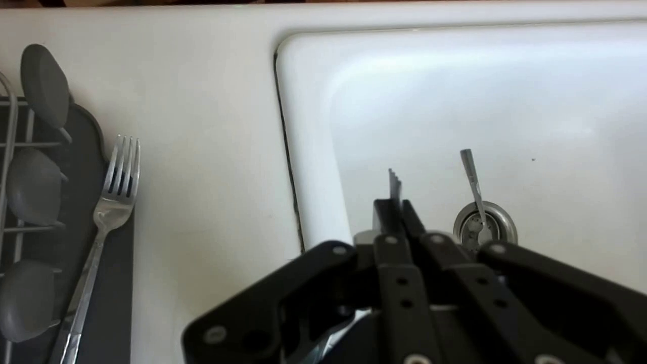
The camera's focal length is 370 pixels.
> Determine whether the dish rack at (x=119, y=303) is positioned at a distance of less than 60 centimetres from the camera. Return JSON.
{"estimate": true}
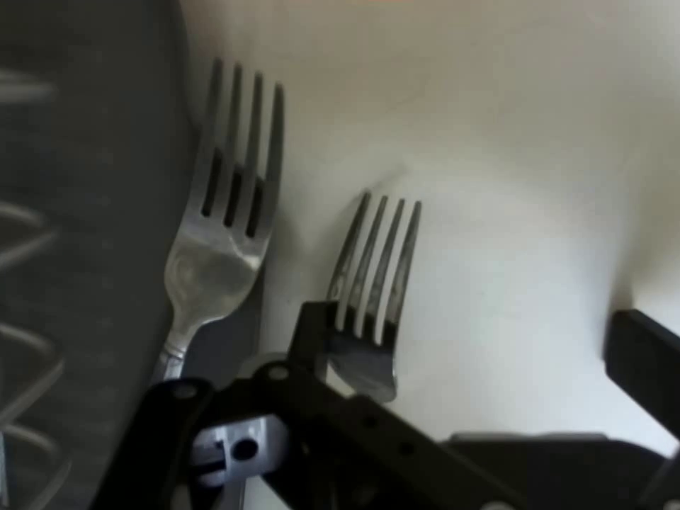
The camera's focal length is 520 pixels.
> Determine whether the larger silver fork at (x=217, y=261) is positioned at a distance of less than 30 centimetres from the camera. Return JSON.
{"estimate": true}
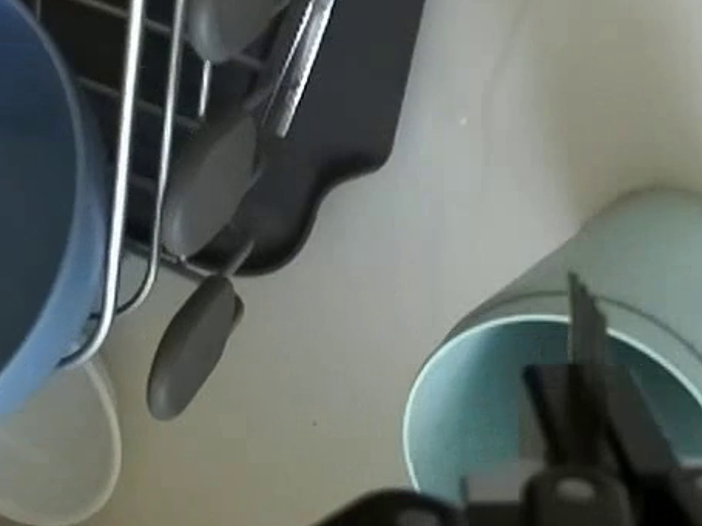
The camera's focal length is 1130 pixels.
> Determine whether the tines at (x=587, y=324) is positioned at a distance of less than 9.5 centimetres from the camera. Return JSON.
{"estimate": false}
